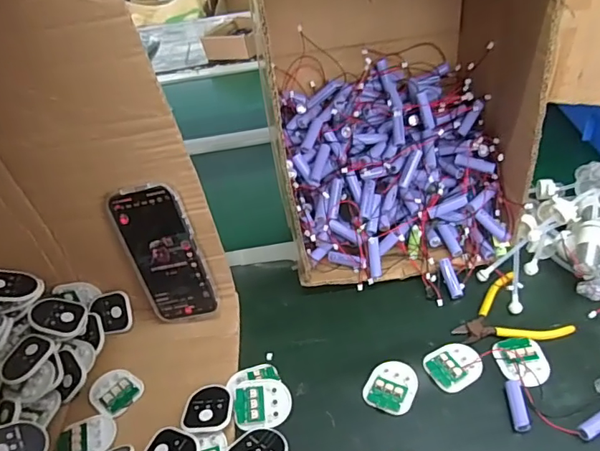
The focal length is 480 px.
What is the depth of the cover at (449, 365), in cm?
51.3
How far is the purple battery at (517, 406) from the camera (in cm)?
47.5
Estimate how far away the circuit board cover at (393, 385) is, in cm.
50.3
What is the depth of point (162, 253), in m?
0.539
